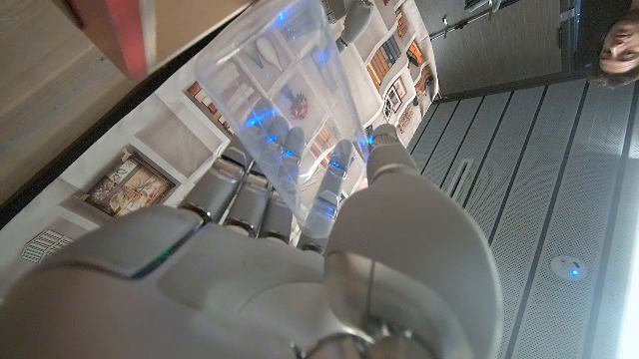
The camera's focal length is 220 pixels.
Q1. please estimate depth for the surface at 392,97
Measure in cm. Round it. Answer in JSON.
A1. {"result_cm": 100}

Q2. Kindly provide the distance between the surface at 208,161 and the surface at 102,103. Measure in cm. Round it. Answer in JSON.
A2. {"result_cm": 23}

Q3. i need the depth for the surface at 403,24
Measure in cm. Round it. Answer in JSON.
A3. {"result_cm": 96}

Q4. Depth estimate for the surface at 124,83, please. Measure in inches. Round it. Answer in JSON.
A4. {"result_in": 17}

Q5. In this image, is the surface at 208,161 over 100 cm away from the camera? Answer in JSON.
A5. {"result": false}

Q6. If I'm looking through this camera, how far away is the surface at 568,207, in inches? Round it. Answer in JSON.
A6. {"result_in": 45}

